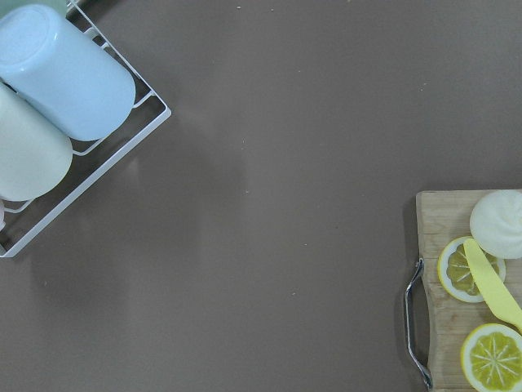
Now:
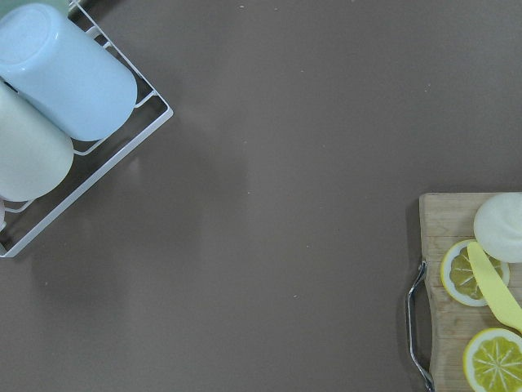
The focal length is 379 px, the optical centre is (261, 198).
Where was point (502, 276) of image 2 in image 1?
[498, 272]
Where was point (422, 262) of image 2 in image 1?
[420, 259]
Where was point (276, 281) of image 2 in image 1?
[274, 279]
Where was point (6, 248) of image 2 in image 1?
[5, 248]
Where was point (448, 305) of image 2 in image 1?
[445, 301]
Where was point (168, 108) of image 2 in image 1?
[166, 108]
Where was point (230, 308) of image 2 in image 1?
[229, 306]
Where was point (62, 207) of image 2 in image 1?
[61, 207]
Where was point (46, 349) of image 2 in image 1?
[45, 348]
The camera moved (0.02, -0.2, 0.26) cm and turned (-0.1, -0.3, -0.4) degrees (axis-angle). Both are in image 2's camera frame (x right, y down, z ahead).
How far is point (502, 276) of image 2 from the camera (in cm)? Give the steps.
In image 1: (498, 272)
Lens distortion: small
Corrected for the turn = (498, 272) rotated by (0.1, 0.3, 0.4) degrees = (500, 273)
Shift in y = 273 - 276 = -3 px, too small to triangulate
Estimated depth ≈ 33.1 cm
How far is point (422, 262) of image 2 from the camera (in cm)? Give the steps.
In image 1: (420, 259)
Lens distortion: small
Corrected for the turn = (420, 259) rotated by (0.1, 0.3, 0.4) degrees = (422, 260)
Shift in y = 260 - 262 = -2 px, too small to triangulate
Estimated depth ≈ 34.9 cm
